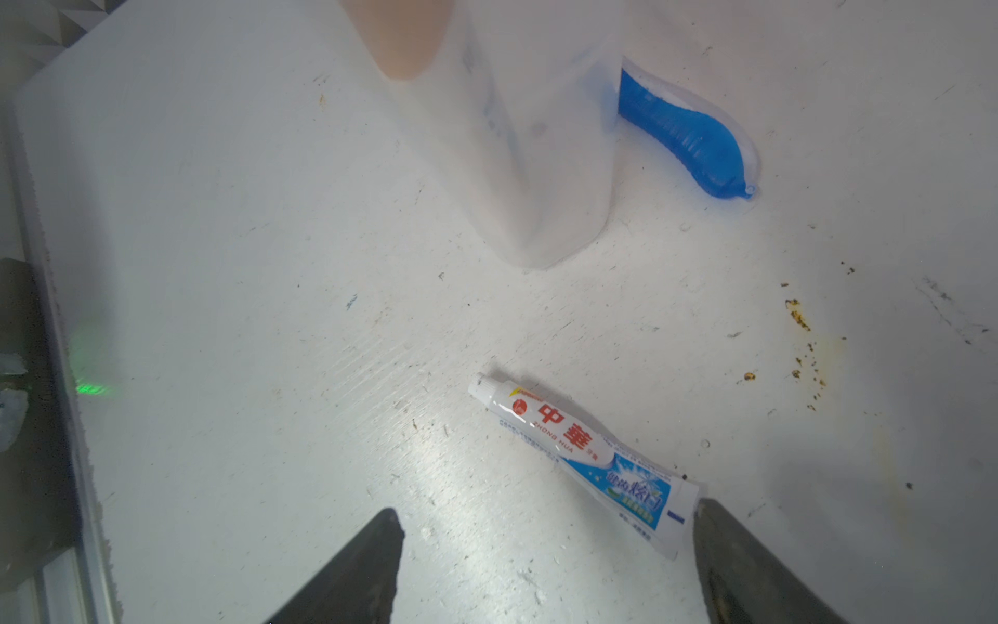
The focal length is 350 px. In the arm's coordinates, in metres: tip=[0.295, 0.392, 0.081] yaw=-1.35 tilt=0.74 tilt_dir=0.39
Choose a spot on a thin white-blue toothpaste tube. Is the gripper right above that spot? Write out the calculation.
Thin white-blue toothpaste tube: at (653, 499)
Where the gripper would land: (550, 486)
Error right in the image ≈ 0.043 m
Error up in the image ≈ -0.003 m
Image right, in the arm's axes = (cos(yaw), sin(yaw)) = (cos(-1.35), sin(-1.35)) = (0.219, -0.976)
Image up, in the arm's axes = (-sin(yaw), cos(yaw)) = (0.976, 0.219)
Move = error right * image right + error up * image up = 0.043 * (0.219, -0.976) + (-0.003) * (0.976, 0.219) = (0.006, -0.043) m
Goal = tip + move = (0.295, 0.392) + (0.006, -0.043) = (0.301, 0.349) m
Distance to move = sqrt(0.006^2 + (-0.043)^2) = 0.043 m
Lined up (within 0.02 m)? 0.043 >= 0.02, so no
